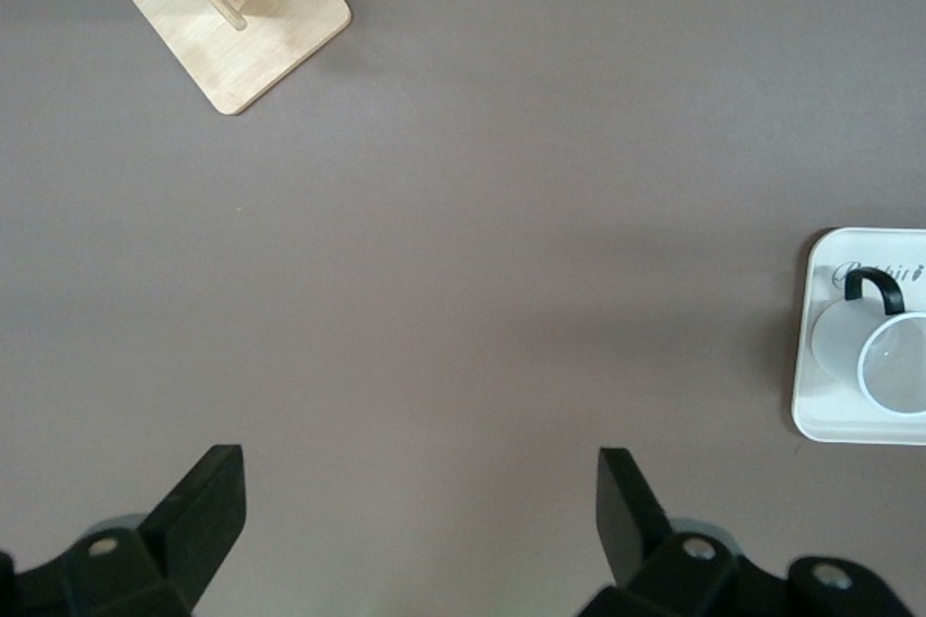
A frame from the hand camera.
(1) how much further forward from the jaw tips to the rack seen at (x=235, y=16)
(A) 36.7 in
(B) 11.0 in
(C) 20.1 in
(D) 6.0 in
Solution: B
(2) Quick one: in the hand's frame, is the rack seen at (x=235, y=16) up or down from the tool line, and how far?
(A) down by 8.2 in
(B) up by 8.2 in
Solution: B
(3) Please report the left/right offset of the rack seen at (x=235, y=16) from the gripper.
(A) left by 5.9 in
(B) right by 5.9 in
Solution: A
